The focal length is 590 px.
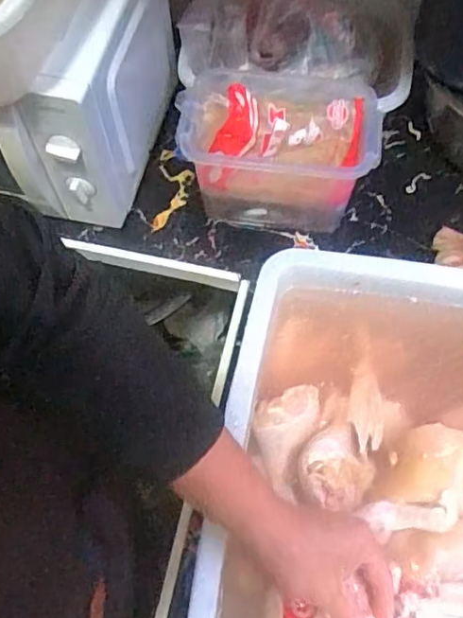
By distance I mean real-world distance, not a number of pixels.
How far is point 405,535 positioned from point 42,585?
0.304 m

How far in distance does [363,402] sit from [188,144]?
0.357 m

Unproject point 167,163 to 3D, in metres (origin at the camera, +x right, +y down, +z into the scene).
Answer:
(-0.089, -0.204, 0.831)

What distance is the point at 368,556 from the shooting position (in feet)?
1.467

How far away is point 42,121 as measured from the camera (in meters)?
0.617

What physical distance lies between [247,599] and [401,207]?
548 millimetres

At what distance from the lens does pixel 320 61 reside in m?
0.718

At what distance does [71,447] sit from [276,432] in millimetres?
224

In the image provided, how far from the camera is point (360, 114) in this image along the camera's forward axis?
681mm

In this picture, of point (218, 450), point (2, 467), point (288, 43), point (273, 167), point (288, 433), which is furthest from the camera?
point (288, 43)

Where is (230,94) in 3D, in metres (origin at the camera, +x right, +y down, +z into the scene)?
(-0.002, -0.250, 0.690)

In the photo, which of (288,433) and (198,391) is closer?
(198,391)

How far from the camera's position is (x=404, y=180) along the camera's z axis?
0.811m

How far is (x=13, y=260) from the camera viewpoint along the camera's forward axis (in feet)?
1.070

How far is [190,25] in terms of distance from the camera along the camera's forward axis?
71.8cm

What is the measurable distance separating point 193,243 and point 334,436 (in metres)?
0.341

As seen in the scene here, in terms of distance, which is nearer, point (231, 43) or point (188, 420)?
point (188, 420)

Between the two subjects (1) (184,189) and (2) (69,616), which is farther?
(1) (184,189)

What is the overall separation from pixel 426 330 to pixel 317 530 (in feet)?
0.845

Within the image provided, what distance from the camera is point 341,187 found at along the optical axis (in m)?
0.693

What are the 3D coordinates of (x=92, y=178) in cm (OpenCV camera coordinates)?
(-16.4, -15.4, 69.9)

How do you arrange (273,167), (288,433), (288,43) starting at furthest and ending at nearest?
(288,43), (273,167), (288,433)

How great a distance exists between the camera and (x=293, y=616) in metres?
0.489
